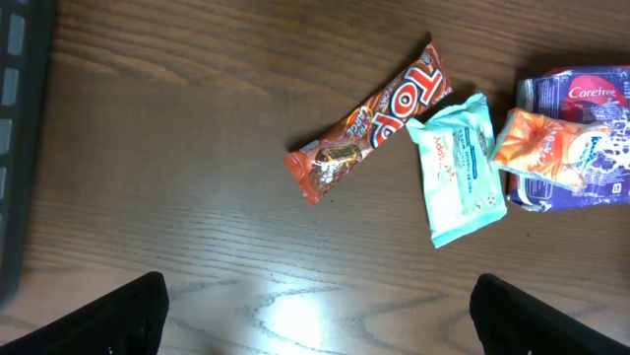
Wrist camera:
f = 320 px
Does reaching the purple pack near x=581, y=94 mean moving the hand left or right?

right

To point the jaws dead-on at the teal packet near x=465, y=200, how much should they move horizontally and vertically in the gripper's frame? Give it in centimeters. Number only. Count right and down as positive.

[13.6, 7.6]

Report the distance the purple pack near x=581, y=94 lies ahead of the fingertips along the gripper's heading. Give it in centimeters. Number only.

19.8

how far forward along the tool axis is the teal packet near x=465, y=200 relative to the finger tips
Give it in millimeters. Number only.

184

